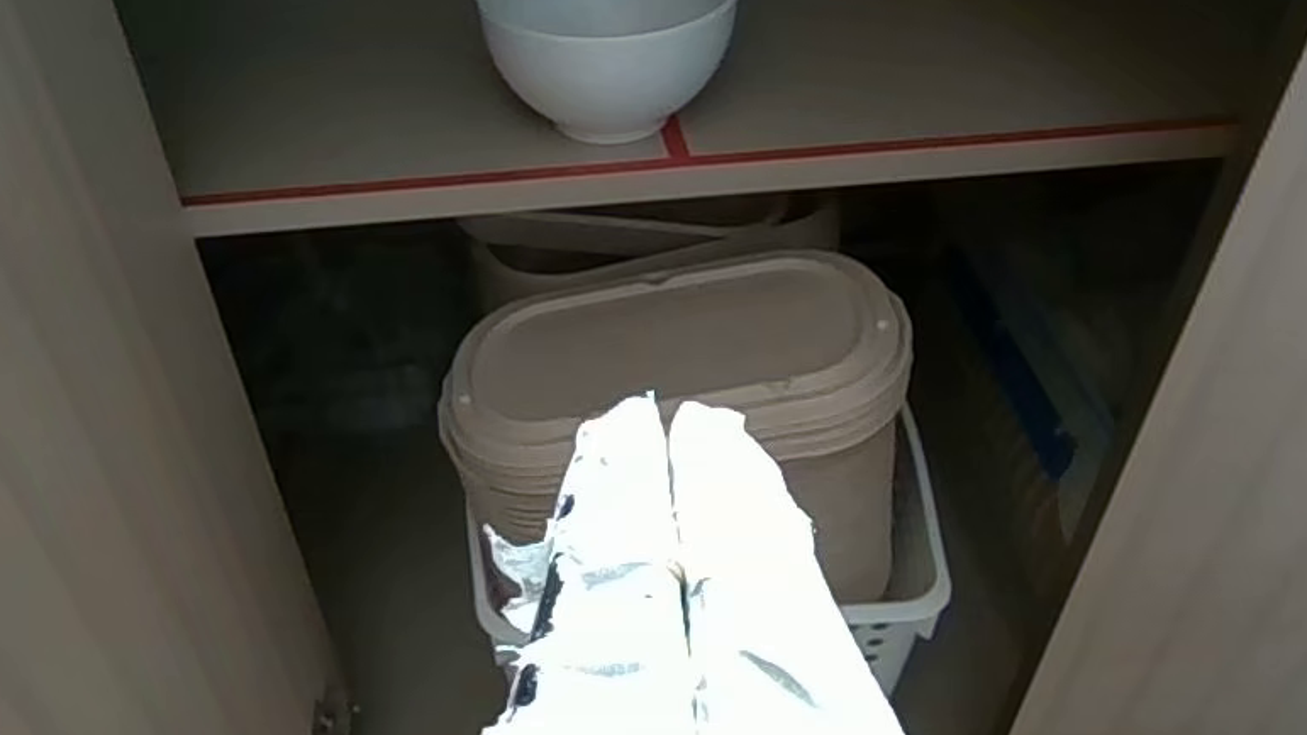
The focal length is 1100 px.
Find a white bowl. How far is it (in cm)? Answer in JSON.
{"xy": [606, 2], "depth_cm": 52.8}
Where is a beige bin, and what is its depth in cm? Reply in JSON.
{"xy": [770, 332], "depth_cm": 55.1}
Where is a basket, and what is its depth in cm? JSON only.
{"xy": [890, 620], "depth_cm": 59.4}
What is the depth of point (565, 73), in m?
0.462
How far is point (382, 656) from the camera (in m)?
0.809
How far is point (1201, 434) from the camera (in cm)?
46.8
